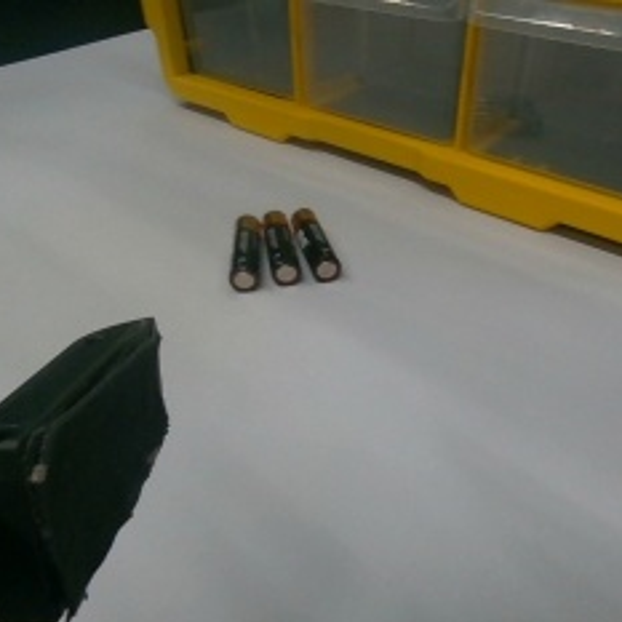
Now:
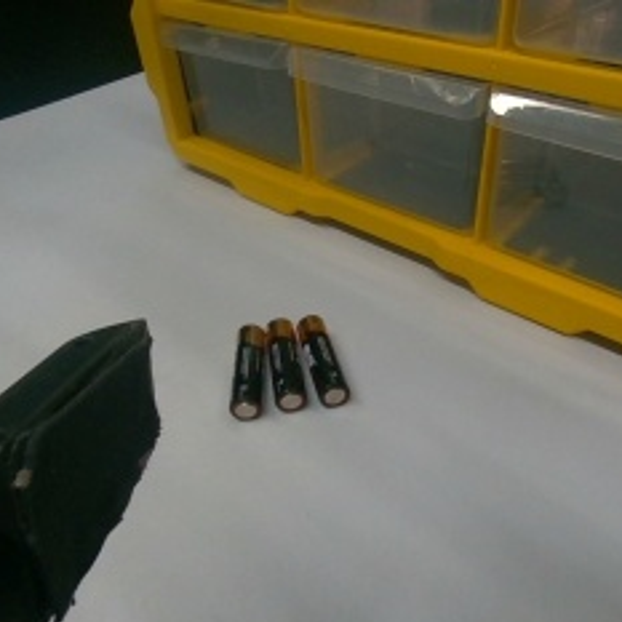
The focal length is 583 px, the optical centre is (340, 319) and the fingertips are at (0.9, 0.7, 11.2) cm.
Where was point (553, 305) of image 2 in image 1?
[528, 200]
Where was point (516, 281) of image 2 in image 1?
[494, 180]
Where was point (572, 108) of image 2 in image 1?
[545, 2]
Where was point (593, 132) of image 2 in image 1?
[565, 22]
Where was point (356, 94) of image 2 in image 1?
[346, 8]
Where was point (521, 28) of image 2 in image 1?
out of view
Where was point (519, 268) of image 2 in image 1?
[497, 169]
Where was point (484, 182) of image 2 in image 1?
[465, 87]
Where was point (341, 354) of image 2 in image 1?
[332, 239]
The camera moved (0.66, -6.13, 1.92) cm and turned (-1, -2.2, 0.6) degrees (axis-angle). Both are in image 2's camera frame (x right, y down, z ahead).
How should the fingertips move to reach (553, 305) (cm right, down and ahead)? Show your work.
Match in image 1: (528, 200)
Lens distortion: small
Corrected for the turn = (528, 200) rotated by (1, 2.2, -0.6) degrees = (552, 186)
Parallax in y = 186 - 305 = -119 px
Pixels from centre = 186 - 319 = -133 px
Depth = (focal length * move down - pixels from centre * move ahead) / parallax = (583 * (-6.13) - (-133) * 1.92) / (-119) = (-3573.79 - (-255.36)) / (-119) = -3318.43 / (-119) = 27.9 cm
Right of the camera = (x - centre x) * depth / focal length = (553 - 340) * 27.9 / 583 = 10.2 cm
Down from the camera = (y - centre y) * depth / focal length = (305 - 319) * 27.9 / 583 = -0.7 cm
From the fingertips = (right, down, depth) - fingertips = (10.2, -0.7, 27.9) - (0.9, 0.7, 11.2) = (9.3, -1.4, 16.7) cm
Between the fingers? no
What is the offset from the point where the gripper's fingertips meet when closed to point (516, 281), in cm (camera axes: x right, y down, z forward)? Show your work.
Match in image 1: (494, 180)
Lens distortion: small
Corrected for the turn = (494, 180) rotated by (1, 2.2, -0.6) degrees = (517, 166)
Parallax in y = 166 - 281 = -115 px
Pixels from centre = 166 - 319 = -153 px
Depth = (focal length * move down - pixels from centre * move ahead) / parallax = (583 * (-6.13) - (-153) * 1.92) / (-115) = (-3573.79 - (-293.76)) / (-115) = -3280.03 / (-115) = 28.5 cm
Right of the camera = (x - centre x) * depth / focal length = (516 - 340) * 28.5 / 583 = 8.6 cm
Down from the camera = (y - centre y) * depth / focal length = (281 - 319) * 28.5 / 583 = -1.9 cm
From the fingertips = (right, down, depth) - fingertips = (8.6, -1.9, 28.5) - (0.9, 0.7, 11.2) = (7.7, -2.6, 17.3) cm
Between the fingers? no
